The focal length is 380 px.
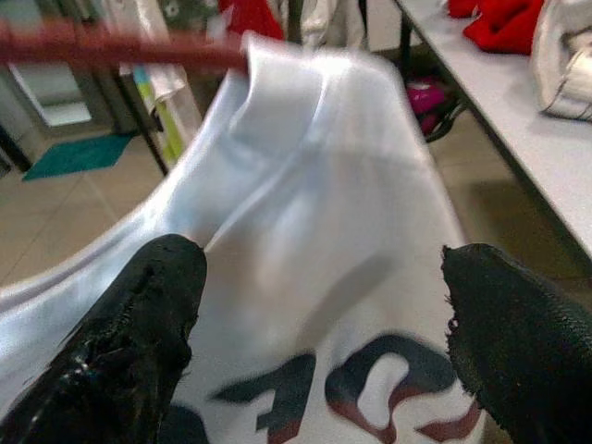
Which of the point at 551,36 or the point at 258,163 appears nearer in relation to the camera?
the point at 258,163

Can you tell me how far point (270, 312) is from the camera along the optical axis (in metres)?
0.149

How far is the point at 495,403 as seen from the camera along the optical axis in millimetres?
74

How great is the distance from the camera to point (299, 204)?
0.127 meters

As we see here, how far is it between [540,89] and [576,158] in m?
0.110

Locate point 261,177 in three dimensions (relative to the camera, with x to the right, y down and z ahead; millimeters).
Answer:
(-11, -12, 117)

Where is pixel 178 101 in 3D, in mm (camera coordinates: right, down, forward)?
(-296, -286, 925)

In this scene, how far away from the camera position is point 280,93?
0.341 feet

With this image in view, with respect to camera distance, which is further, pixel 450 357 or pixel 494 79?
pixel 494 79

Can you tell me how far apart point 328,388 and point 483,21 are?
484 millimetres

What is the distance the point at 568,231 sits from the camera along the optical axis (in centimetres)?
25.4

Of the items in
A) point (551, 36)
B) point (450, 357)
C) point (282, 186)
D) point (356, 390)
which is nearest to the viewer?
point (450, 357)

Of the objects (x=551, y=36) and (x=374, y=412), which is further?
(x=551, y=36)

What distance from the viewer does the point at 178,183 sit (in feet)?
0.355

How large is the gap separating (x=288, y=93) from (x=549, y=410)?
9.1 cm

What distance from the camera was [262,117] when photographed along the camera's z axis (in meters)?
0.106

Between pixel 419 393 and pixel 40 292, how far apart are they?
209 mm

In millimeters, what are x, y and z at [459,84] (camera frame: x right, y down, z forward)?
(184, -148, 418)

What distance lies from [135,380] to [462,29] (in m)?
0.606

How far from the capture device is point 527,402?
6.6cm

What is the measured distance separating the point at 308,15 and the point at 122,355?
2.813 ft

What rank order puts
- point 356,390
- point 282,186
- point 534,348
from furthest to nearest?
point 356,390 > point 282,186 > point 534,348

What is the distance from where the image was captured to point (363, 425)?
233mm
